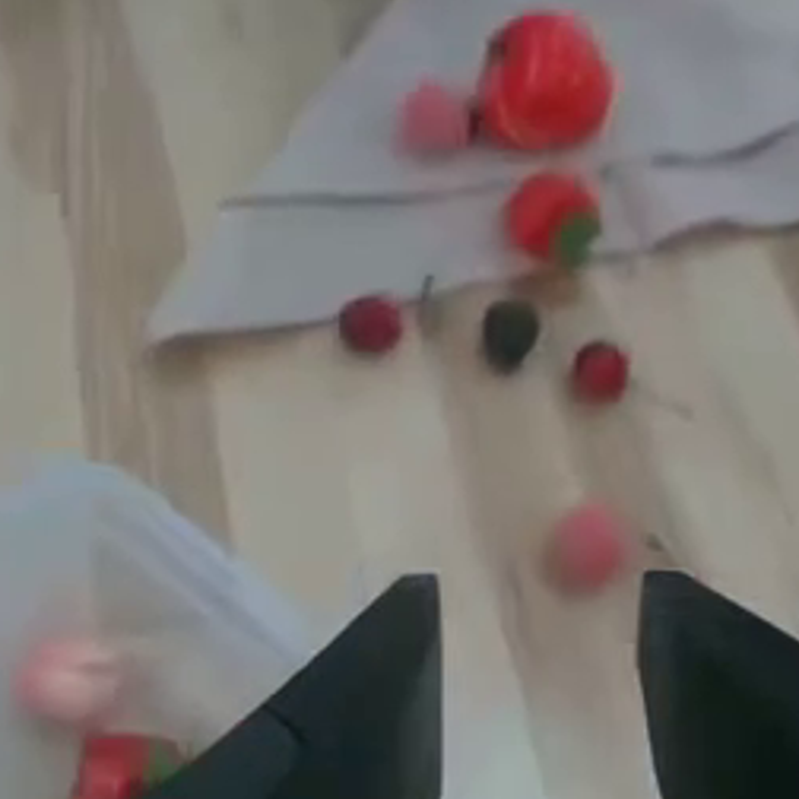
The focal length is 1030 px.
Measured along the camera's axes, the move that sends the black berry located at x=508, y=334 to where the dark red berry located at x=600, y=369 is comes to 37 mm right, 14 mm down and 2 mm back.
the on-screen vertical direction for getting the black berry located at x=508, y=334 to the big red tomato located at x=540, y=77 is up
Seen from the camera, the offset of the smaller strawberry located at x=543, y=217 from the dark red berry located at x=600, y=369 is 21 mm left, 66 mm up and 22 mm forward.
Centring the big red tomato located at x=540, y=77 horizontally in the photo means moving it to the left.
